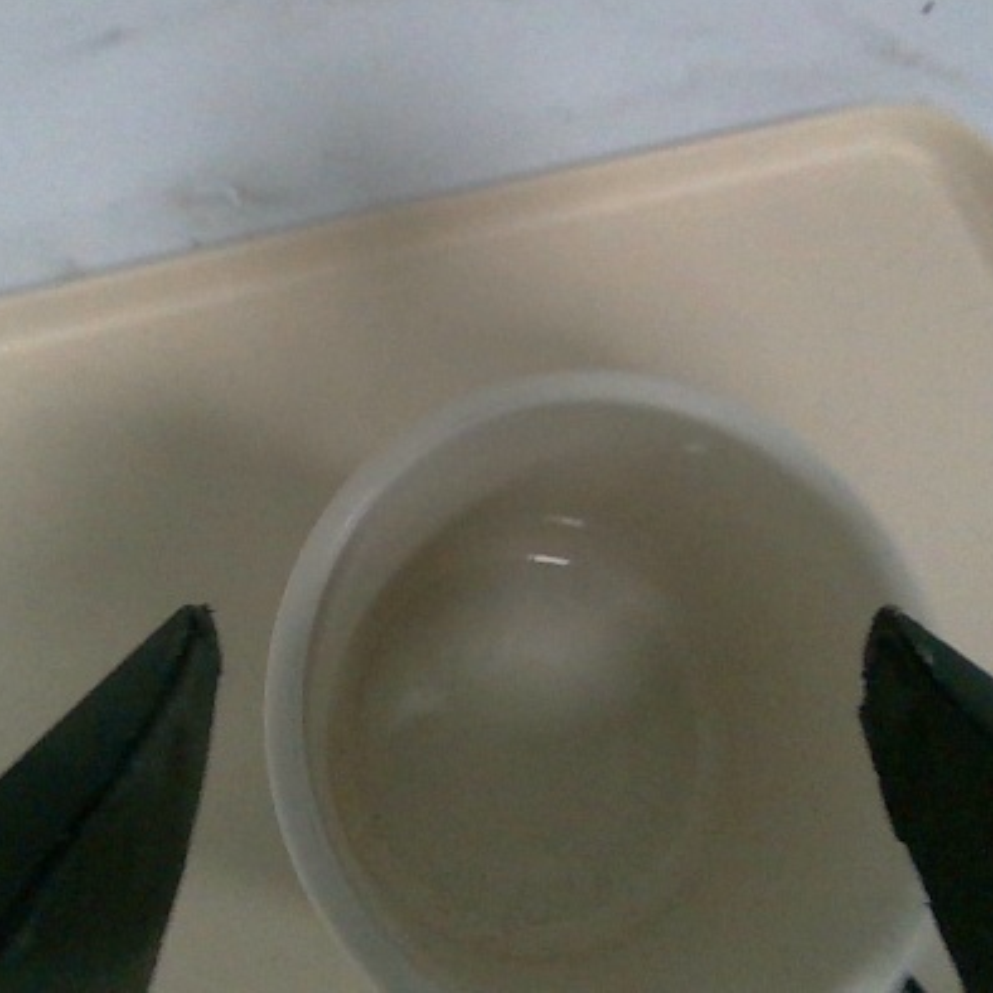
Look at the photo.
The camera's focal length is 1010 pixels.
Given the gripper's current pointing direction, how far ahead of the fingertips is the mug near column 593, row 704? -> 7.3 centimeters
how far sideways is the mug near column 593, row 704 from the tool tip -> right 2.6 centimeters
